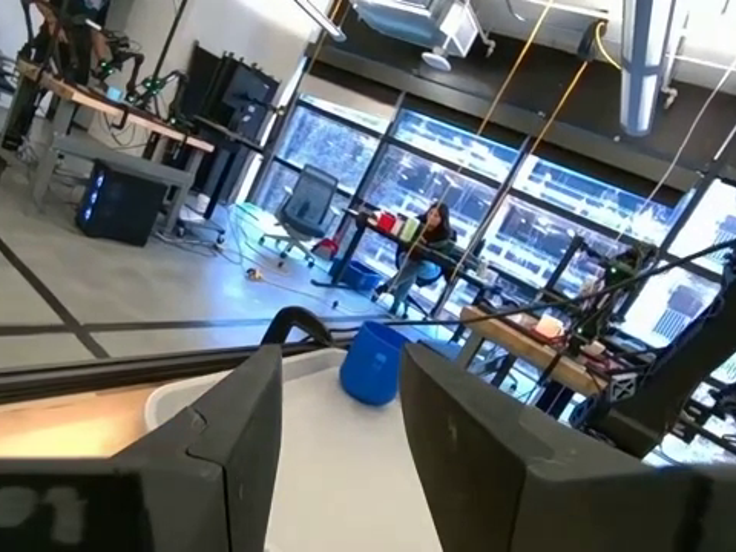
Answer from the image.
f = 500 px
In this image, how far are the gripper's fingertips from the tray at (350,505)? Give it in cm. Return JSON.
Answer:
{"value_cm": 37.7}
